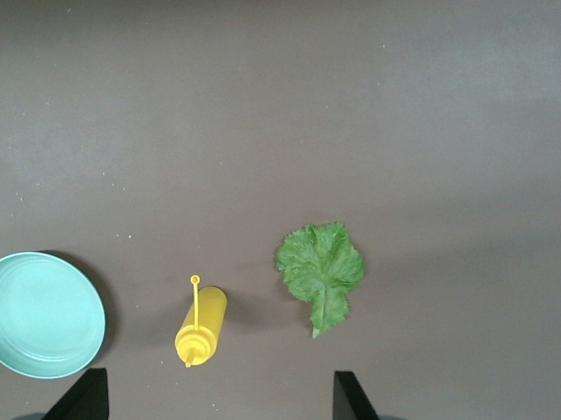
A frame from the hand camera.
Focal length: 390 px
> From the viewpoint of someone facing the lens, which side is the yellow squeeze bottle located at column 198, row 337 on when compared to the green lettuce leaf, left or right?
right
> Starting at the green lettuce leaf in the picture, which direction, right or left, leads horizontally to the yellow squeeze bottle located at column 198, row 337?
left
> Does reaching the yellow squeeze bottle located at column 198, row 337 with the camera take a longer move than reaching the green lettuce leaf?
no
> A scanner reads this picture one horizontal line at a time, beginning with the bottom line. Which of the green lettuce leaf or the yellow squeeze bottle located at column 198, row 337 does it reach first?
the yellow squeeze bottle
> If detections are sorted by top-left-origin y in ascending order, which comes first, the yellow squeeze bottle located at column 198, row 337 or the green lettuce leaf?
the green lettuce leaf
